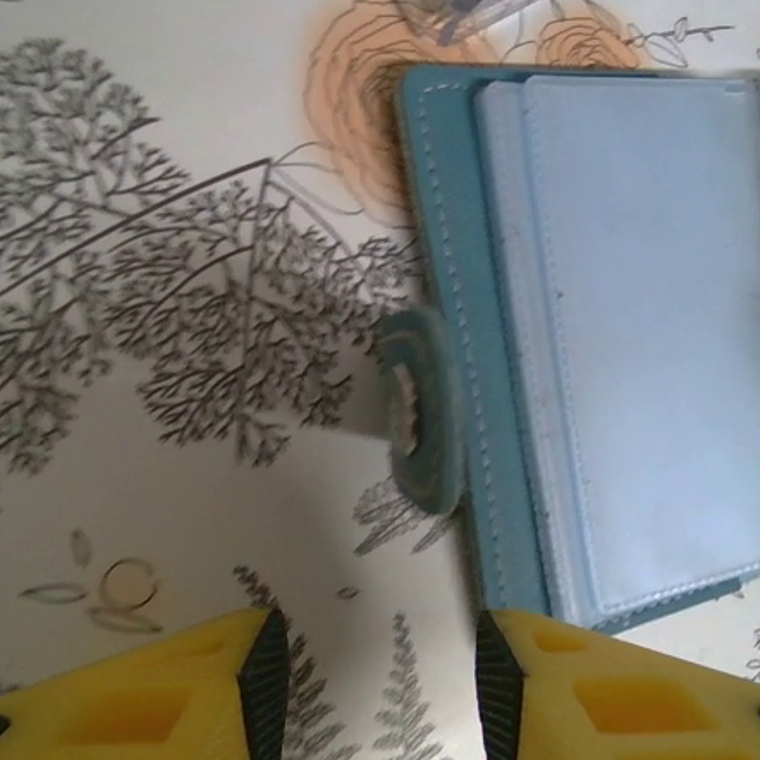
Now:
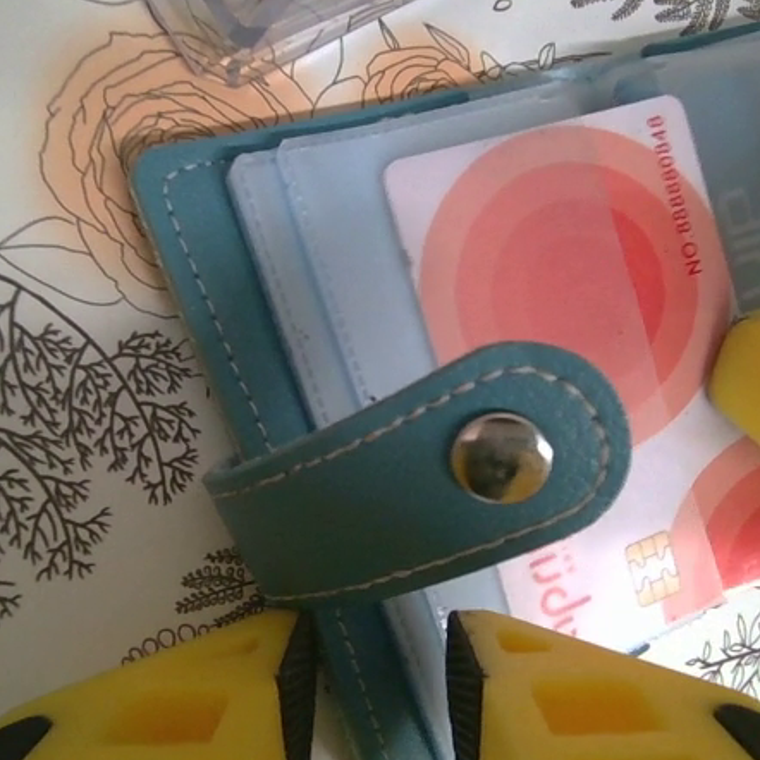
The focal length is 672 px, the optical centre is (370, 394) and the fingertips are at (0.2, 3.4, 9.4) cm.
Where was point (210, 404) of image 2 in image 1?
[424, 298]
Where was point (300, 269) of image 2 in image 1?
[523, 179]
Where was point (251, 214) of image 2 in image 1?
[494, 129]
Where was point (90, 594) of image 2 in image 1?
[337, 442]
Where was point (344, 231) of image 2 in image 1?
[564, 158]
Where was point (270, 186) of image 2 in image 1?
[512, 110]
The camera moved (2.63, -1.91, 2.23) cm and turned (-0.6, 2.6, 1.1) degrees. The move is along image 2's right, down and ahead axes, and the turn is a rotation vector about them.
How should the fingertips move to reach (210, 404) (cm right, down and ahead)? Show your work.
Match in image 1: (424, 298)
Lens distortion: small
Corrected for the turn = (424, 298) rotated by (0.6, -2.6, -1.1) degrees = (392, 290)
Disparity in x = 392 - 210 = 182 px
Pixels from centre = 392 - 370 = 22 px
Depth = (focal length × move right - pixels from centre × move ahead) / disparity = (672 × 2.63 - 22 × 2.23) / 182 = (1767.36 - 49.06) / 182 = 1718.3 / 182 = 9.4 cm
Right of the camera = (x - centre x) × depth / focal length = (210 - 370) × 9.4 / 672 = -2.2 cm
Down from the camera = (y - centre y) × depth / focal length = (404 - 394) × 9.4 / 672 = 0.1 cm
From the fingertips = (right, down, depth) - fingertips = (-2.2, 0.1, 9.4) - (0.2, 3.4, 9.4) = (-2.4, -3.3, 0.0) cm
Between the fingers? no
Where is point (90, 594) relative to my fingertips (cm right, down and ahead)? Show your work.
Match in image 1: (337, 442)
Lens distortion: small
Corrected for the turn = (337, 442) rotated by (0.6, -2.6, -1.1) degrees = (307, 436)
Disparity in x = 307 - 90 = 217 px
Pixels from centre = 307 - 370 = -63 px
Depth = (focal length × move right - pixels from centre × move ahead) / disparity = (672 × 2.63 - (-63) × 2.23) / 217 = (1767.36 - (-140.49)) / 217 = 1907.85 / 217 = 8.8 cm
Right of the camera = (x - centre x) × depth / focal length = (90 - 370) × 8.8 / 672 = -3.7 cm
Down from the camera = (y - centre y) × depth / focal length = (594 - 394) × 8.8 / 672 = 2.6 cm
From the fingertips = (right, down, depth) - fingertips = (-3.7, 2.6, 8.8) - (0.2, 3.4, 9.4) = (-3.9, -0.8, -0.6) cm
Between the fingers? maybe
